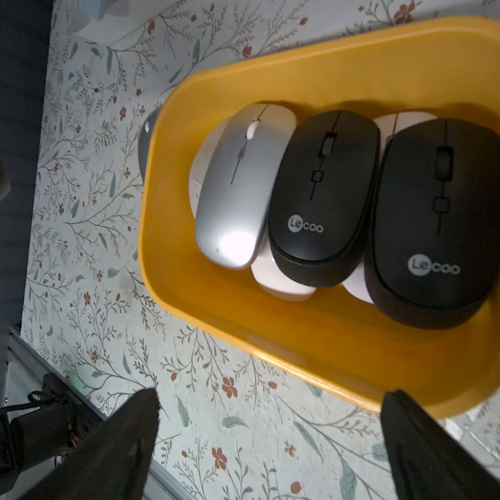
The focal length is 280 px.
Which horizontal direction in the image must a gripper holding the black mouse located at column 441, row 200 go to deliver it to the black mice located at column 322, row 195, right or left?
left
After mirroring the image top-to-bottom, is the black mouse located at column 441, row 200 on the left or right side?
right
